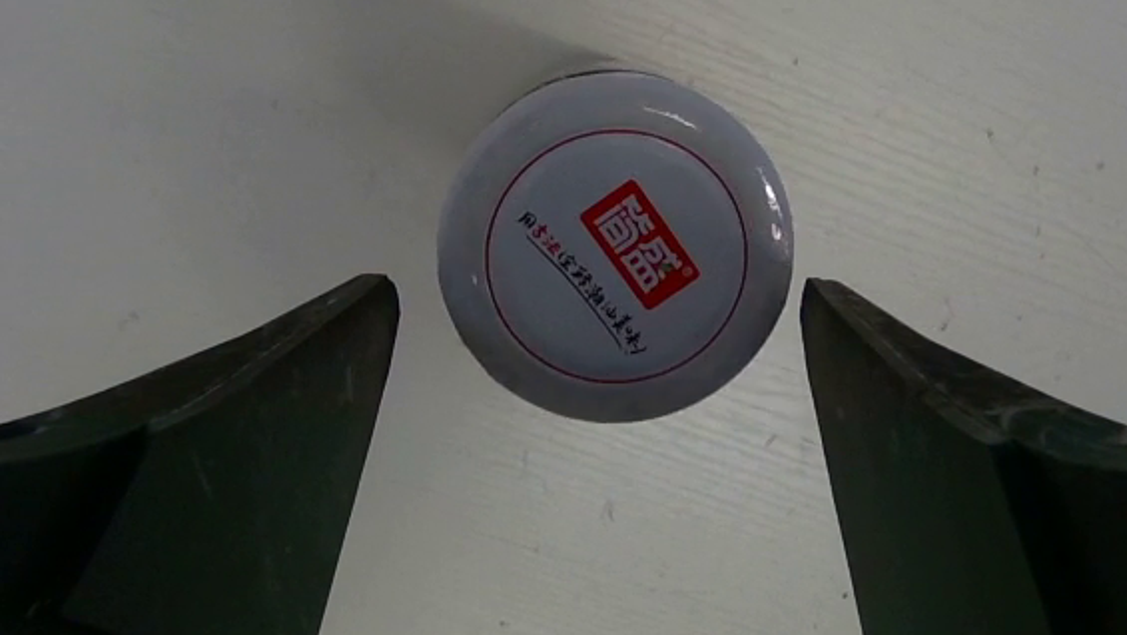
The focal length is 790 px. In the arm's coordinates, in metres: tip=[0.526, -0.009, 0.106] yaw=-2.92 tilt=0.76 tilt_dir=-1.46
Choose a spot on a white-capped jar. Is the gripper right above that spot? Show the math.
White-capped jar: at (619, 230)
Spot straight below the gripper: (595, 295)
Gap right in the picture: about 0.004 m
Gap up in the picture: about 0.016 m
Picture right, in the arm's axes = (cos(yaw), sin(yaw)) = (cos(-2.92), sin(-2.92)) = (-0.976, -0.220)
Picture up, in the arm's axes = (-sin(yaw), cos(yaw)) = (0.220, -0.976)
Move = gap right * picture right + gap up * picture up = 0.004 * (-0.976, -0.220) + 0.016 * (0.220, -0.976) = (0.000, -0.016) m
Goal = tip + move = (0.526, -0.009) + (0.000, -0.016) = (0.526, -0.025) m
Distance to move = sqrt(0.000^2 + (-0.016)^2) = 0.016 m
Lined up (within 0.02 m)? 0.016 < 0.02, so yes
